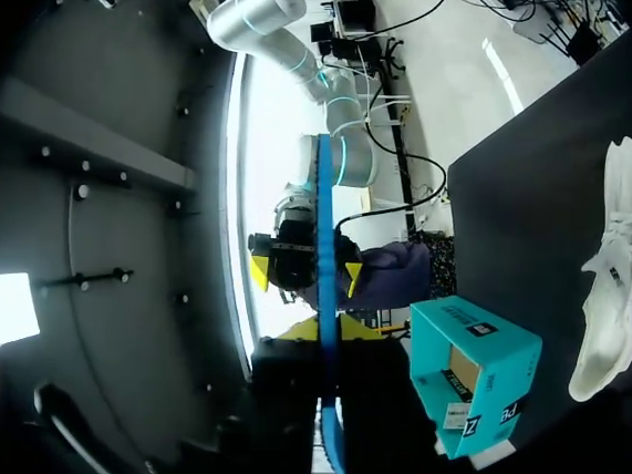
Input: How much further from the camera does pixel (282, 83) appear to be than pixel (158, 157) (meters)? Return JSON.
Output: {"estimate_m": 0.88}
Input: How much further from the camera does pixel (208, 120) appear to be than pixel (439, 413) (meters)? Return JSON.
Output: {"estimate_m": 2.74}
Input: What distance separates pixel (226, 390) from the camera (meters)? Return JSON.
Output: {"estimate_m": 3.21}
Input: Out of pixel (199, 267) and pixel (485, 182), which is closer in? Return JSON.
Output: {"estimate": "pixel (485, 182)"}
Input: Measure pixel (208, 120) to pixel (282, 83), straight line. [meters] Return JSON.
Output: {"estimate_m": 1.34}
